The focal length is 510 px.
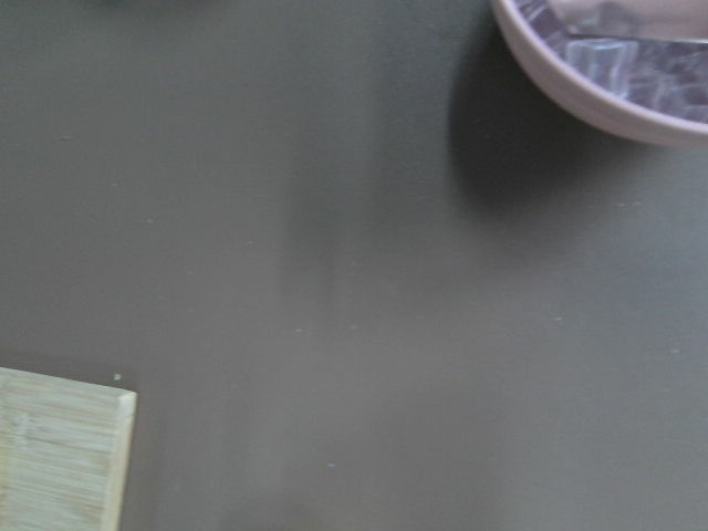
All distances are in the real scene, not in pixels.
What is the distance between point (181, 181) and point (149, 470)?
0.18 meters

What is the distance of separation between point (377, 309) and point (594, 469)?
14.1 cm

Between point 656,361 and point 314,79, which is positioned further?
point 314,79

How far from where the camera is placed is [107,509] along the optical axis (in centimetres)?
29.4

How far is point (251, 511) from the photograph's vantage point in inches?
11.62

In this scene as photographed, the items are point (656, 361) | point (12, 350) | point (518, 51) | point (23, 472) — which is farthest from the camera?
point (12, 350)

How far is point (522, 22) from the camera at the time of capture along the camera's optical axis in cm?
19.3

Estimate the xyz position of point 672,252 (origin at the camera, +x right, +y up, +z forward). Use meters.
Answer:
(0.166, 0.006, 0.267)

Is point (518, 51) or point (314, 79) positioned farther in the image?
point (314, 79)

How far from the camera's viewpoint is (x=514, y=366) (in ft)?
0.91

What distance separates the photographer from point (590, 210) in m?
0.28

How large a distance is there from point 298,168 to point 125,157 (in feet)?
0.38

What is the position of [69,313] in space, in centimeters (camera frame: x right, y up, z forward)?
(-18.2, -3.2, 32.4)

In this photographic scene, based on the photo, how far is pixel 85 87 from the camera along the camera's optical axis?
0.34m

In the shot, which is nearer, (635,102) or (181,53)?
(635,102)

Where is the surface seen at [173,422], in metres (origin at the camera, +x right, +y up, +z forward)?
(-0.109, -0.095, 0.307)

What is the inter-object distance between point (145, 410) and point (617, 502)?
0.883 feet

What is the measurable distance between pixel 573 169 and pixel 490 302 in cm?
8.5

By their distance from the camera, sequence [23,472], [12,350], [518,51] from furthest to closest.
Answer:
[12,350]
[23,472]
[518,51]

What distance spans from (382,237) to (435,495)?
0.14 metres

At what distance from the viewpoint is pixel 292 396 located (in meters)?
0.30

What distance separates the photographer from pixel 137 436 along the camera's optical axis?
31.0cm

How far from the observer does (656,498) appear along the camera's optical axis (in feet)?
0.85
